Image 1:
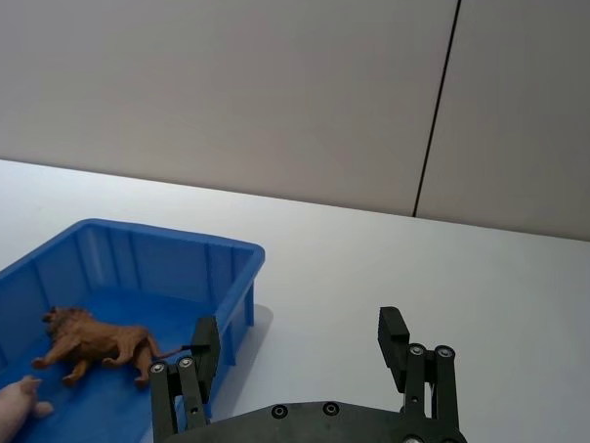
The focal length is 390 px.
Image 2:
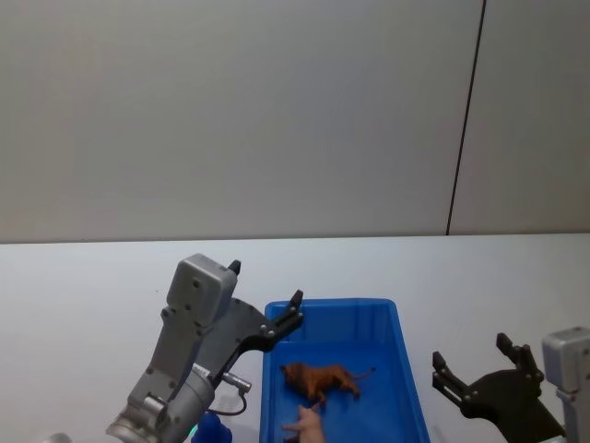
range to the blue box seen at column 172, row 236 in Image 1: 33.2 centimeters.
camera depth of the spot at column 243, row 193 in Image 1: 59.9 centimeters.
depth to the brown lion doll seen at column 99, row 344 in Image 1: 28.2 centimeters.
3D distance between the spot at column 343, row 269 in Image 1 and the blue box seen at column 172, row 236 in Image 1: 18.8 centimeters.
